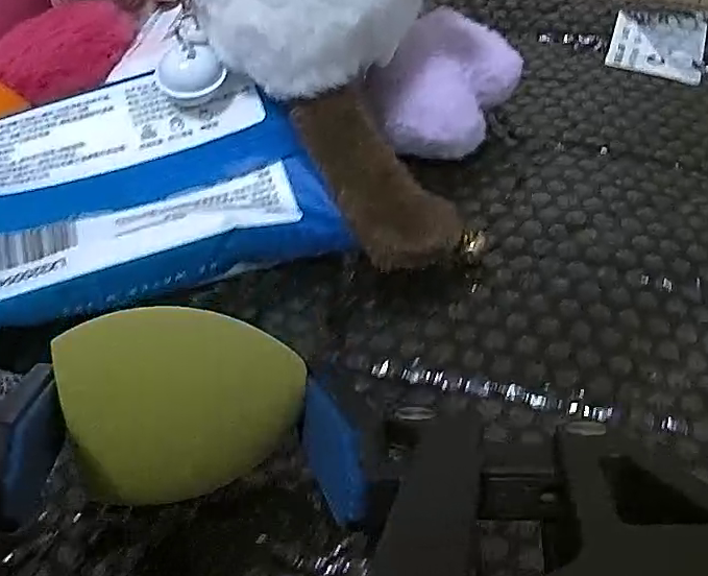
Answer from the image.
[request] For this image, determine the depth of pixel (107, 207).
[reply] Approximately 20.9 cm.
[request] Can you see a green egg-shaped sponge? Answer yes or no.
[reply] Yes.
